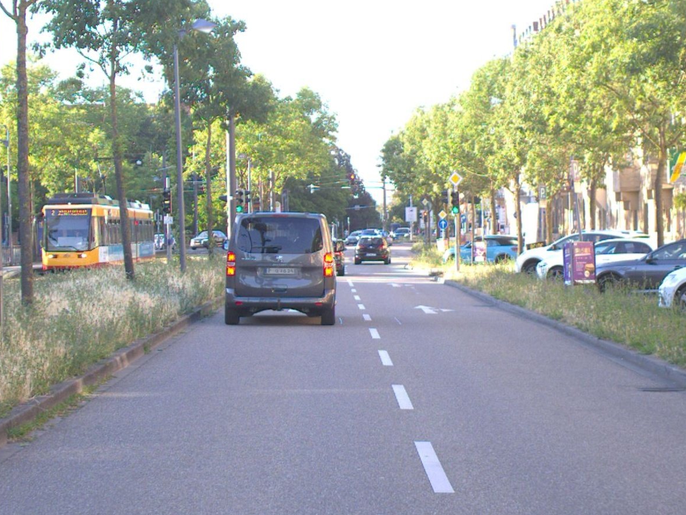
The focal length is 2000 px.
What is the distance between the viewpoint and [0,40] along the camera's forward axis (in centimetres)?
1918

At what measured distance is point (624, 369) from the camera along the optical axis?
23924 millimetres

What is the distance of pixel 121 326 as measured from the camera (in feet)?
74.9

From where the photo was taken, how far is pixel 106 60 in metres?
38.0

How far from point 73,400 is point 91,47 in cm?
2155

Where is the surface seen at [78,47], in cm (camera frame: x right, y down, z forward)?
(-502, -396, 3796)

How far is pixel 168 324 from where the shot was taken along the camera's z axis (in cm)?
2773

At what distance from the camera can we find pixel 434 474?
12845 millimetres

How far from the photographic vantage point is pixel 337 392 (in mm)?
19549

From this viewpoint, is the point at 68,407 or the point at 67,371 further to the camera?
the point at 67,371

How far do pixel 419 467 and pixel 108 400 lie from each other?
567 cm

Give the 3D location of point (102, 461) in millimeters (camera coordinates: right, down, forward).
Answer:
(-1610, 1357, 13408)

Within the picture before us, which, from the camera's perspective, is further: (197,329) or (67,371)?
(197,329)

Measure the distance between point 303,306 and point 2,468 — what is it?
1944cm

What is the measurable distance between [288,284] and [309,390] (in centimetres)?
1253

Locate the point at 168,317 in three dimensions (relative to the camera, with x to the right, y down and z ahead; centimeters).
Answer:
(-242, 83, 2775)

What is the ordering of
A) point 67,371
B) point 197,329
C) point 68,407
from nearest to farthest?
point 68,407 < point 67,371 < point 197,329

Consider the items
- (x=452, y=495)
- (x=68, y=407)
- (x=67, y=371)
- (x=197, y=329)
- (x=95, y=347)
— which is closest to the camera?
(x=452, y=495)

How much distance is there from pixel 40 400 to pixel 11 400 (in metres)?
0.96

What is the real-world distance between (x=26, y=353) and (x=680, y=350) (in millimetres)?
8949

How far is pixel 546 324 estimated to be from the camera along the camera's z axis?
34292mm

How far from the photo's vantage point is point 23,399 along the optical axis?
51.7 ft
